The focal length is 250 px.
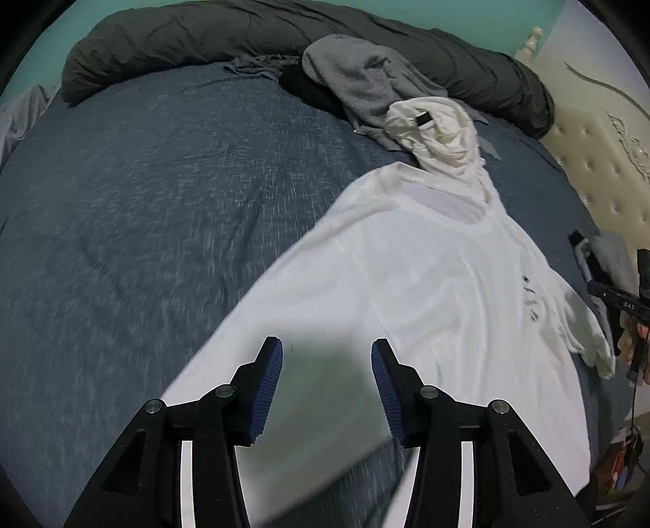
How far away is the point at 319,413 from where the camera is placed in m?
0.186

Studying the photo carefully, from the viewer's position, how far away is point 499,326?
0.250 m

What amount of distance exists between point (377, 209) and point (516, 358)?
25.9 centimetres

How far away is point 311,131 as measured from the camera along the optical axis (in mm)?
342

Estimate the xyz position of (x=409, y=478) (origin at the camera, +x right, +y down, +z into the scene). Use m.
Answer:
(0.079, 0.192, 0.174)

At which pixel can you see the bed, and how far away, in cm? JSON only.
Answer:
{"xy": [142, 203], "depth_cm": 22.6}

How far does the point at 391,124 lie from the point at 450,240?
0.673ft

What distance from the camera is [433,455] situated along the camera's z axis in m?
0.048

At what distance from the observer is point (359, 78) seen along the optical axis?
317 millimetres

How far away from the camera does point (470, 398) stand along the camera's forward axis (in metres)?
0.208

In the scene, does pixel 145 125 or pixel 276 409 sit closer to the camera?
pixel 276 409

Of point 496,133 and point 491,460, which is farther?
point 496,133

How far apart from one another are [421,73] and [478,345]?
728 mm

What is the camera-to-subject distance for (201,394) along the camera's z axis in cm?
16.3

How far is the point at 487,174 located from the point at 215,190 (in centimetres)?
49.1

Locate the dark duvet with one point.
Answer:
(203, 36)

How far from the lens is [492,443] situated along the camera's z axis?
0.048 metres

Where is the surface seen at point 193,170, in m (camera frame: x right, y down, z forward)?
(-0.165, -0.134, 0.259)

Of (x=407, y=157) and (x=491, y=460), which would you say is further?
(x=407, y=157)
